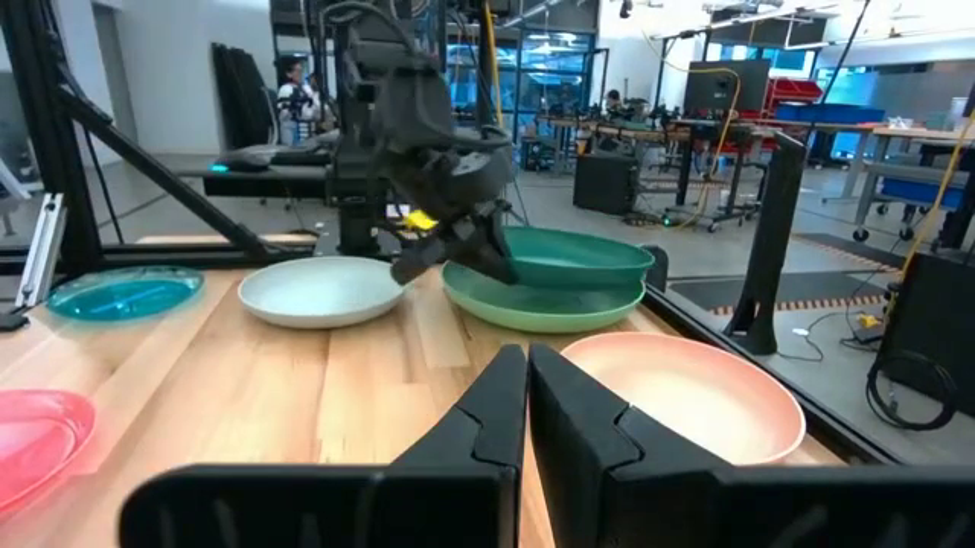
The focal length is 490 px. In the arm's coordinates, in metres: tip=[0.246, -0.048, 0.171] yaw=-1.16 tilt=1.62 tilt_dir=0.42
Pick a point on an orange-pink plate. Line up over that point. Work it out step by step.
Orange-pink plate: pixel (692, 385)
Spot straight below the gripper: below the image
Offset right in the image ≈ 0.190 m
Offset up in the image ≈ 0.306 m
Image right, in the arm's axes = (cos(yaw), sin(yaw)) = (cos(-1.16), sin(-1.16)) = (0.399, -0.917)
Image up, in the arm's axes = (-sin(yaw), cos(yaw)) = (0.917, 0.399)
Move = offset right × image right + offset up × image up = 0.190 × (0.399, -0.917) + 0.306 × (0.917, 0.399) = (0.356, -0.052) m
Goal = tip + move = (0.246, -0.048) + (0.356, -0.052) = (0.602, -0.100) m
Distance to move = √(0.356² + (-0.052)²) = 0.360 m
Lined up before the move (within 0.02 m)? 0.360 ≥ 0.02, so no
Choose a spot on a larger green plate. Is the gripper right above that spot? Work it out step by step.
Larger green plate: pixel (520, 306)
Spot straight below the gripper: below the image
Offset right in the image ≈ 0.034 m
Offset up in the image ≈ 0.419 m
Image right, in the arm's axes = (cos(yaw), sin(yaw)) = (cos(-1.16), sin(-1.16)) = (0.399, -0.917)
Image up, in the arm's axes = (-sin(yaw), cos(yaw)) = (0.917, 0.399)
Move = offset right × image right + offset up × image up = 0.034 × (0.399, -0.917) + 0.419 × (0.917, 0.399) = (0.398, 0.136) m
Goal = tip + move = (0.246, -0.048) + (0.398, 0.136) = (0.644, 0.088) m
Distance to move = √(0.398² + 0.136²) = 0.421 m
Lined up (within 0.02 m)? 0.421 ≥ 0.02, so no
